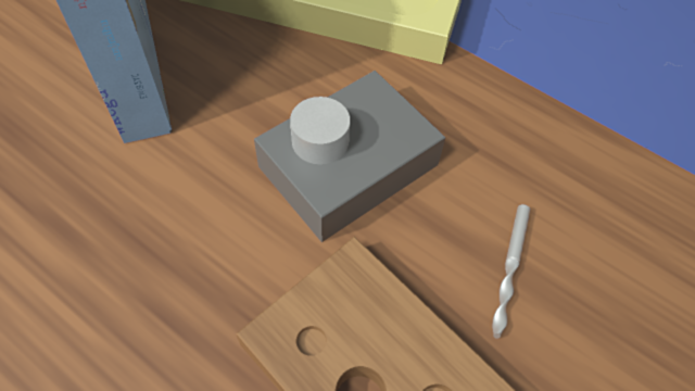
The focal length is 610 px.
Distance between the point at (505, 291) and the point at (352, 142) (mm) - 83 millimetres
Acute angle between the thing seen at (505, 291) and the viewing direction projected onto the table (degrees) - 16 degrees
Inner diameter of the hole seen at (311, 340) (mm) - 11 millimetres
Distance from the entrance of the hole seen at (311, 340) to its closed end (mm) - 3 millimetres
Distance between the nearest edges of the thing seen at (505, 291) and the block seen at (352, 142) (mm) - 38 millimetres
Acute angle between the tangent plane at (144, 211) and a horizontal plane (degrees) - 0 degrees
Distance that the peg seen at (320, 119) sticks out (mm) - 14 millimetres
